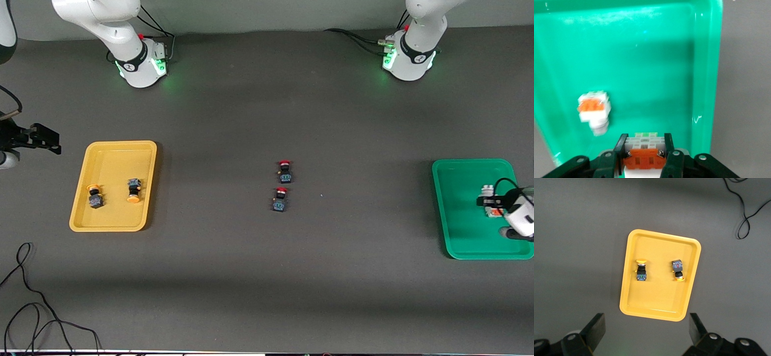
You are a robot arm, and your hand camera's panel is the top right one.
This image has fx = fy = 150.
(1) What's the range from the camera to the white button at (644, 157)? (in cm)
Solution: 12 centimetres.
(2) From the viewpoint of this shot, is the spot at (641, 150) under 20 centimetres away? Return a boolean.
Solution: True
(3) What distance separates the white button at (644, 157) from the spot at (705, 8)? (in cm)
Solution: Roughly 18 centimetres in a straight line.
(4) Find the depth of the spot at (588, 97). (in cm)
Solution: Roughly 22 centimetres from the viewpoint.
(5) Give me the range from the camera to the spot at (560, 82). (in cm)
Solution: It's 23 centimetres away.
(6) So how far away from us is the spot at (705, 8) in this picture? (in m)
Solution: Around 0.18 metres.
